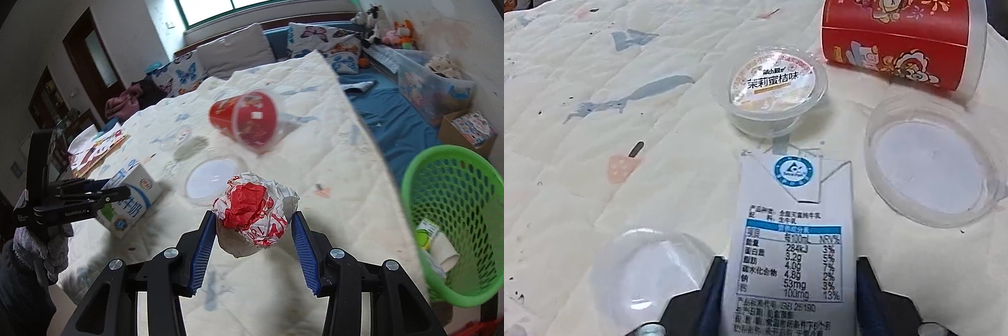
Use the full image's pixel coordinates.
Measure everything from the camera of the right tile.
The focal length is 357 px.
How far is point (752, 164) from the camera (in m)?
0.133
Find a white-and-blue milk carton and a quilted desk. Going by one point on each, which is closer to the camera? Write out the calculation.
White-and-blue milk carton: at (789, 298), depth ≈ 10.3 cm
Quilted desk: at (558, 131), depth ≈ 22.7 cm
Depths: 10.3 < 22.7
Closer to the camera: white-and-blue milk carton
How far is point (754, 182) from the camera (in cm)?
12.8
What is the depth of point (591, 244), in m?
0.177
